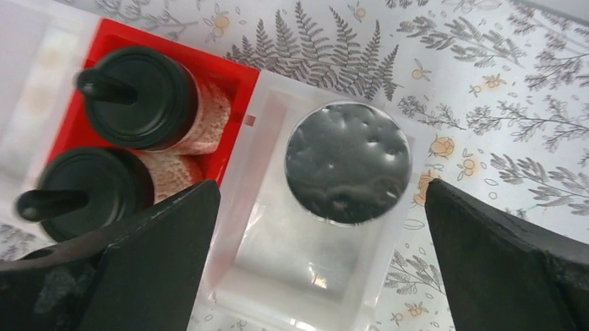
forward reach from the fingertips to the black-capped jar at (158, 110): 3 inches
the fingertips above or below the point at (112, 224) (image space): Above
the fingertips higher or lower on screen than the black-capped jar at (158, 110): Lower
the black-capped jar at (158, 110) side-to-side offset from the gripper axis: Left by 4 inches
